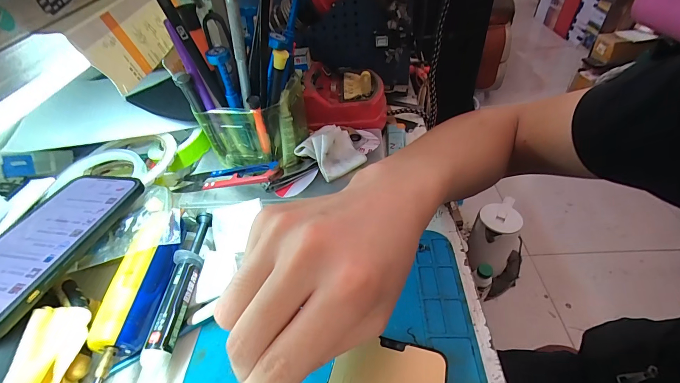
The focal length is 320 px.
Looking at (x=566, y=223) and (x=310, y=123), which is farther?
(x=566, y=223)

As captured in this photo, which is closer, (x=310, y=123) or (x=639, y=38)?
(x=310, y=123)

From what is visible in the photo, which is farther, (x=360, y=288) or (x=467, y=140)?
(x=467, y=140)

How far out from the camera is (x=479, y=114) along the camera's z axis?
347 millimetres

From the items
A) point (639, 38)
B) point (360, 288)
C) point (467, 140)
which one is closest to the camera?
point (360, 288)

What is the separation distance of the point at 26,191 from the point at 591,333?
2.307 ft

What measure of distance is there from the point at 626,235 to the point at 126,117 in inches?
62.88

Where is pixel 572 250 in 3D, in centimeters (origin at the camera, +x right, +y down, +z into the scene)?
(86.3, 21.8, 119.0)

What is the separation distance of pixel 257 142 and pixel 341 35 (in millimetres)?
197

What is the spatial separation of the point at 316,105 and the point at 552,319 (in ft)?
3.59

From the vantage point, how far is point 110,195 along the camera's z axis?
0.27 m

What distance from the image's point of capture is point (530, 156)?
332 mm

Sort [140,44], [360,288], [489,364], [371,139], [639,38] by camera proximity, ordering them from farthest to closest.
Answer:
[639,38] > [371,139] > [140,44] > [489,364] > [360,288]

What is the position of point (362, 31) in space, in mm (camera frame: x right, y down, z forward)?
(27, -193, 386)

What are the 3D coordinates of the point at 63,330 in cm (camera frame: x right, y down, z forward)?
(-17.9, 9.0, 20.7)

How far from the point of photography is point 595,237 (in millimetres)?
1216

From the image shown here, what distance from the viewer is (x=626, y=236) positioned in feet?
3.97

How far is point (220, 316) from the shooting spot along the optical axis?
0.16 metres

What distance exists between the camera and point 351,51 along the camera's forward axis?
1.333 ft

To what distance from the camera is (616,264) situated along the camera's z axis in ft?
3.76

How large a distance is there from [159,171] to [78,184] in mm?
64

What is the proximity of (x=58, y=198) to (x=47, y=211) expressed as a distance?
0.054ft

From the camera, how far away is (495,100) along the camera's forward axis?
2.17m
